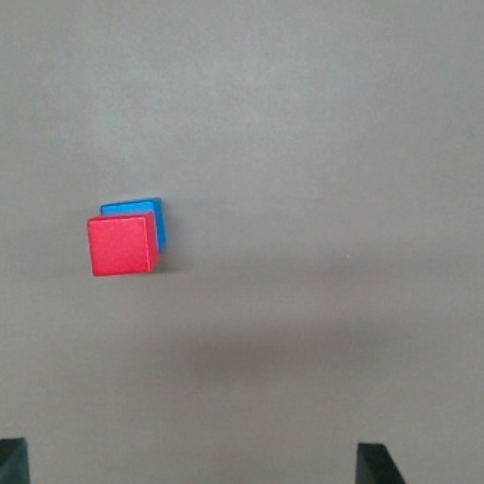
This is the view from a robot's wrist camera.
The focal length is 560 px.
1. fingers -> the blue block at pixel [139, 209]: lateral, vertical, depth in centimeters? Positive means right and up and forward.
[-7.3, 5.7, 35.7]
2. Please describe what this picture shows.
A red block partly covers a blue block on a plain grey surface, with two dark gripper tips at the bottom corners.
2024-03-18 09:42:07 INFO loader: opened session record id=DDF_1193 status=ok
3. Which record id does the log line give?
DDF_1193
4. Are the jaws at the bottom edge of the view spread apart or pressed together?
They are spread apart.
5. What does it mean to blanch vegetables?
Boil them briefly, then cool them in ice water.
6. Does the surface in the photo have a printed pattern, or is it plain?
It is plain grey, with only some soft shadows across it.
